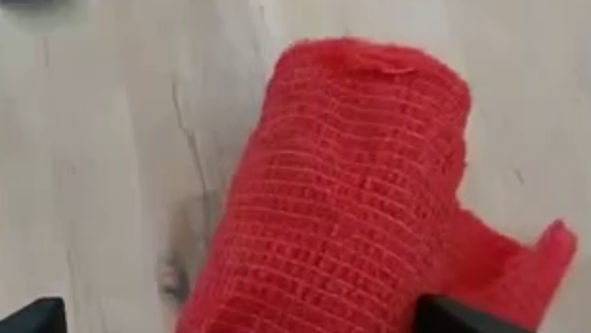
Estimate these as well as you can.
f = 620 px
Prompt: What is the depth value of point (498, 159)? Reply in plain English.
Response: The distance from the camera to point (498, 159) comes out to 162 mm.

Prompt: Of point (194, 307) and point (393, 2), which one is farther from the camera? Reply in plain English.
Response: Looking at point (393, 2) and point (194, 307), the one further back is point (393, 2).

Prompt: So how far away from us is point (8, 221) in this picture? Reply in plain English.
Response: The range from the camera to point (8, 221) is 134 mm.

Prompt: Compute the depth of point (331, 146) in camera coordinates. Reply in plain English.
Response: The camera sees point (331, 146) at a depth of 116 mm.

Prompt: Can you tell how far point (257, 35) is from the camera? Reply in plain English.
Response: The depth of point (257, 35) is 165 mm.

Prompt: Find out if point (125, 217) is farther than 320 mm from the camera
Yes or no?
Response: no

